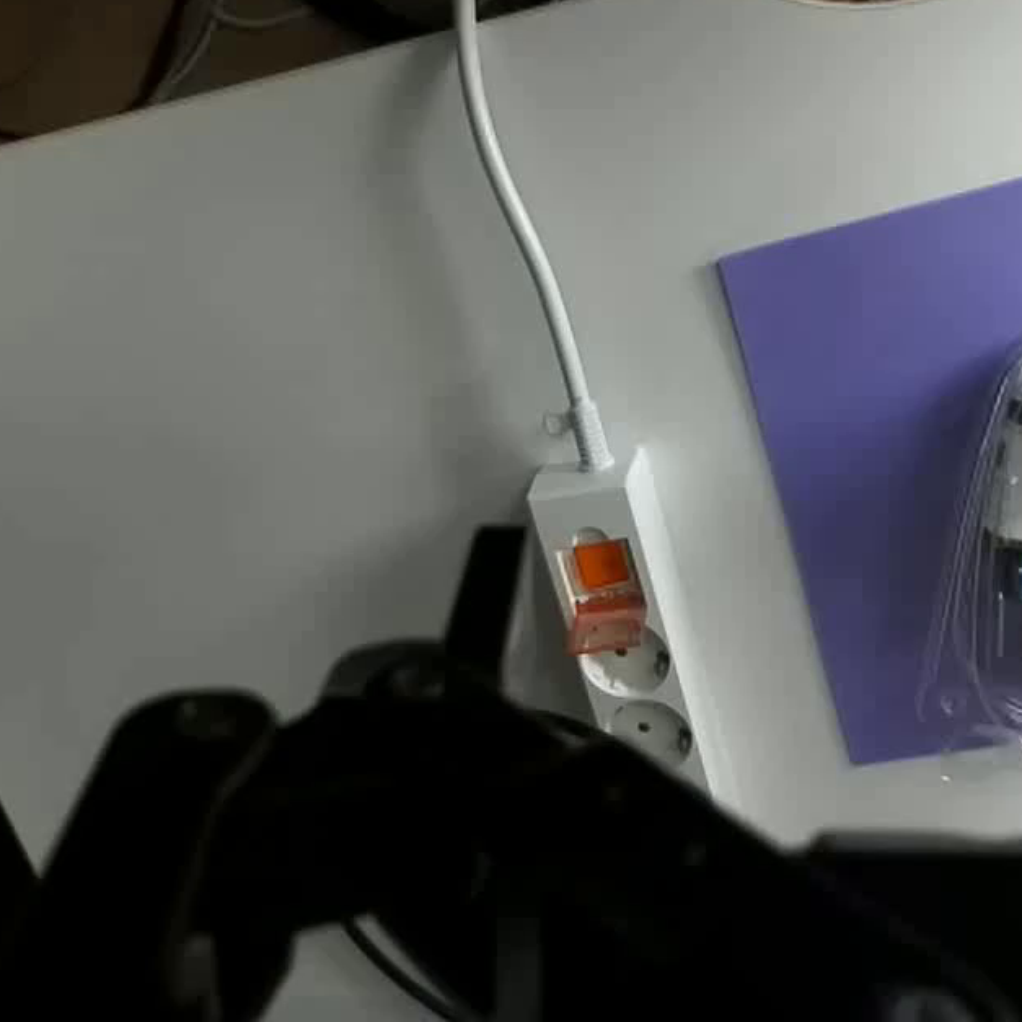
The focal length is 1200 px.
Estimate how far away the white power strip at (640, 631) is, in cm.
54.4
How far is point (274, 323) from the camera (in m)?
0.55
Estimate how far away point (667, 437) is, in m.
0.54
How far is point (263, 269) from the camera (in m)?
0.54
